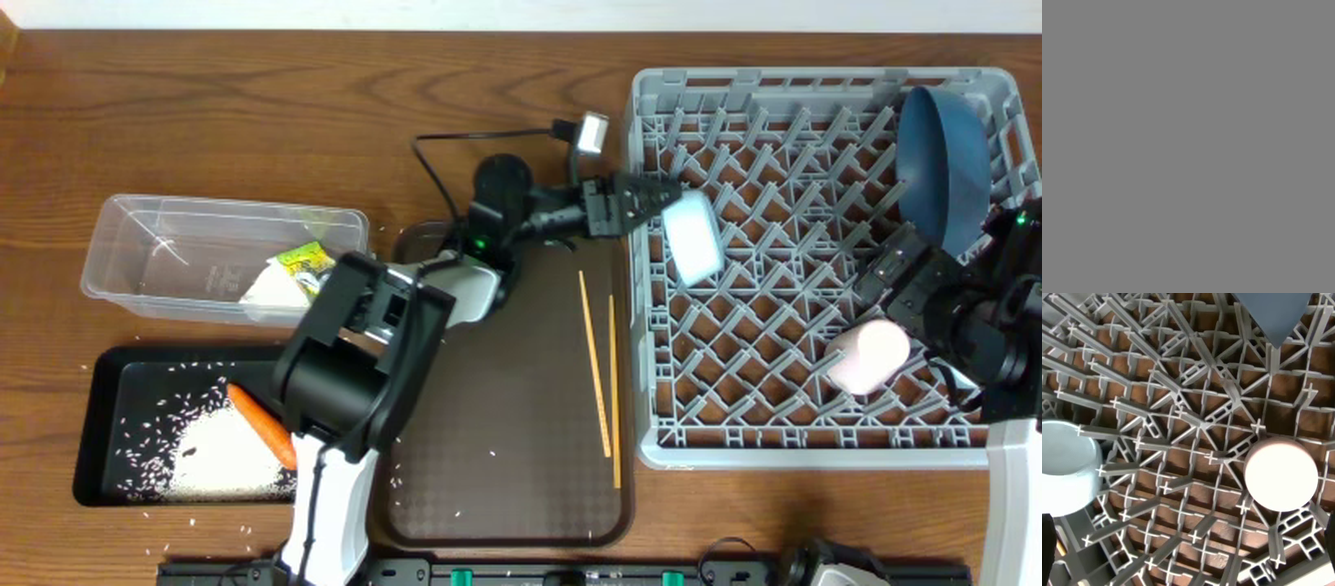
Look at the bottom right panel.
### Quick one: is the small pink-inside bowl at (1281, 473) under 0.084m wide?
Yes.

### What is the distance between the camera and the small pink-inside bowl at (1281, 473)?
21.3cm.

